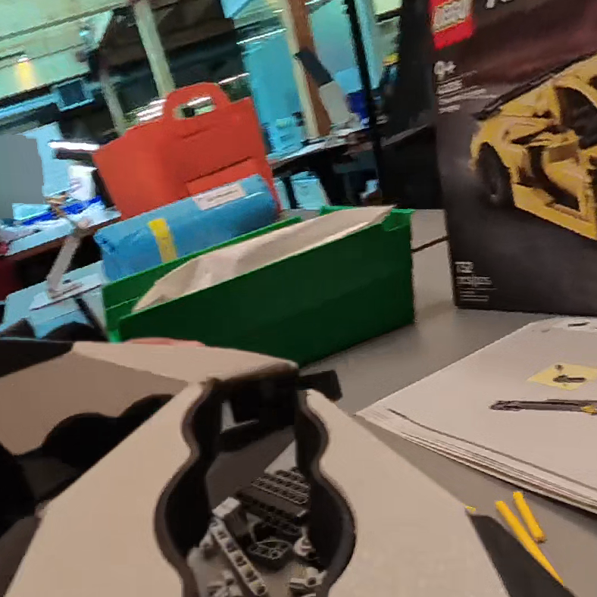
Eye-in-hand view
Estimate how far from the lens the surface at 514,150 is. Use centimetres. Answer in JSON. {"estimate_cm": 53.2}
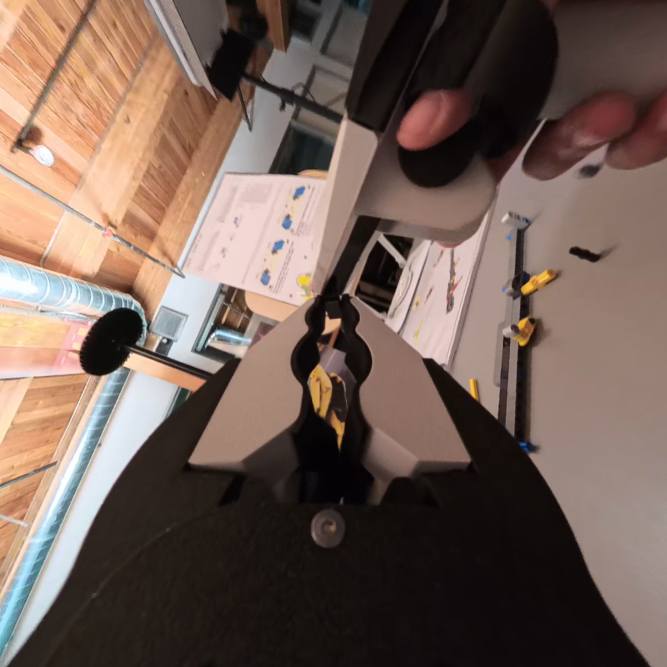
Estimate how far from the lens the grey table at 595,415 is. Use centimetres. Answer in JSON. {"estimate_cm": 13.8}
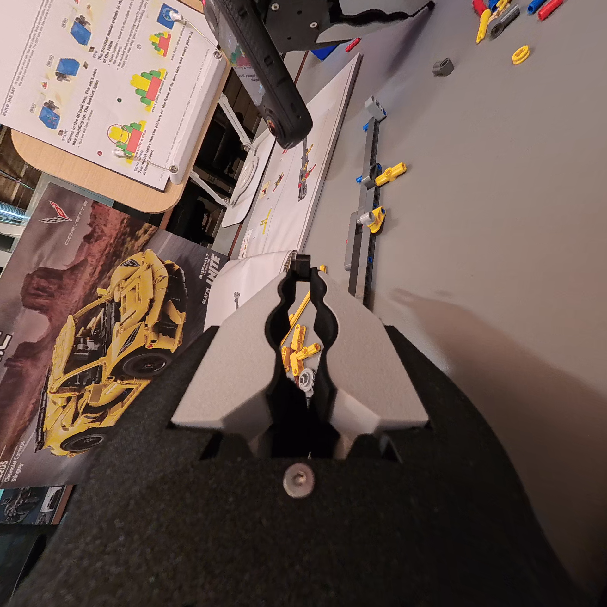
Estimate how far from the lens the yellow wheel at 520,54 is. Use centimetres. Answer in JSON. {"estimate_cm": 14.7}
